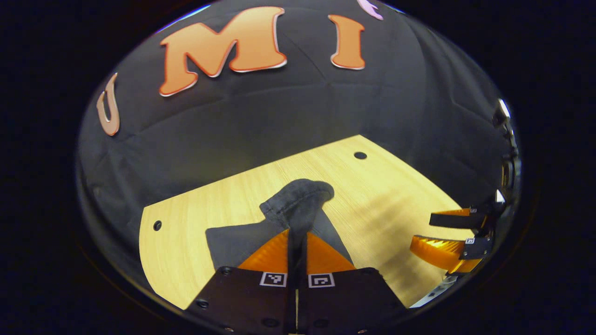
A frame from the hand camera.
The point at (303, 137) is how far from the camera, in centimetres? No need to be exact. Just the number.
61
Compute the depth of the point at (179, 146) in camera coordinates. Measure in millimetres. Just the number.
425
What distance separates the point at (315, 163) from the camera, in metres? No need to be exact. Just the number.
0.60
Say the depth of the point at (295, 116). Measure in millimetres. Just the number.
525
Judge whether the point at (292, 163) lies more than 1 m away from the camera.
No
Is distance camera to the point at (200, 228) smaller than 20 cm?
No
